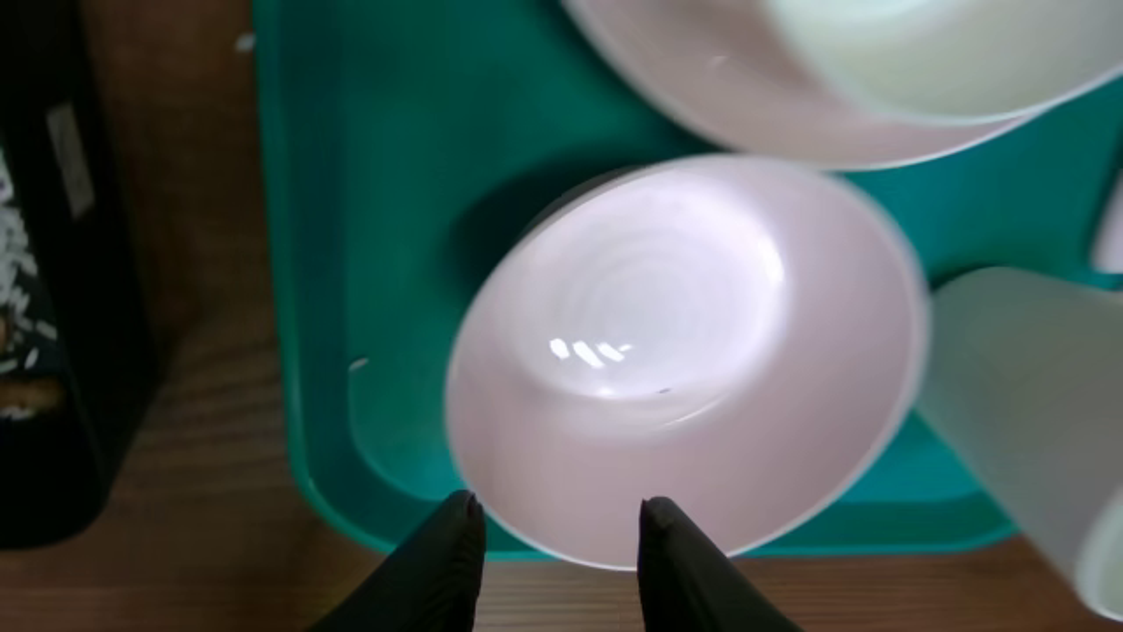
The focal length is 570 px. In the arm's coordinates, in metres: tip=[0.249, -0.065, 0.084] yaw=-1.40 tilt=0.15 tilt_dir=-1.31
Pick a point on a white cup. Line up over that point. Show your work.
White cup: at (1023, 388)
Where the gripper would land: (519, 311)
Error right in the picture ≈ 0.129 m
Error up in the picture ≈ -0.008 m
Picture right, in the arm's axes = (cos(yaw), sin(yaw)) = (cos(-1.40), sin(-1.40)) = (0.170, -0.985)
Picture up, in the arm's axes = (-sin(yaw), cos(yaw)) = (0.985, 0.170)
Move = error right × picture right + error up × picture up = 0.129 × (0.170, -0.985) + (-0.008) × (0.985, 0.170) = (0.014, -0.128) m
New position = tip + move = (0.249, -0.065) + (0.014, -0.128) = (0.263, -0.193) m
Distance to move = √(0.014² + (-0.128)²) = 0.129 m
Lined up before the move (within 0.02 m)? 0.129 ≥ 0.02, so no
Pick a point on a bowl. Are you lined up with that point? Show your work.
Bowl: at (688, 360)
Where the gripper would land: (519, 311)
Error right in the picture ≈ 0.055 m
Error up in the picture ≈ -0.022 m
Picture right, in the arm's axes = (cos(yaw), sin(yaw)) = (cos(-1.40), sin(-1.40)) = (0.170, -0.985)
Picture up, in the arm's axes = (-sin(yaw), cos(yaw)) = (0.985, 0.170)
Move = error right × picture right + error up × picture up = 0.055 × (0.170, -0.985) + (-0.022) × (0.985, 0.170) = (-0.012, -0.058) m
New position = tip + move = (0.249, -0.065) + (-0.012, -0.058) = (0.237, -0.123) m
Distance to move = √((-0.012)² + (-0.058)²) = 0.059 m
Lined up (within 0.02 m)? 0.059 ≥ 0.02, so no
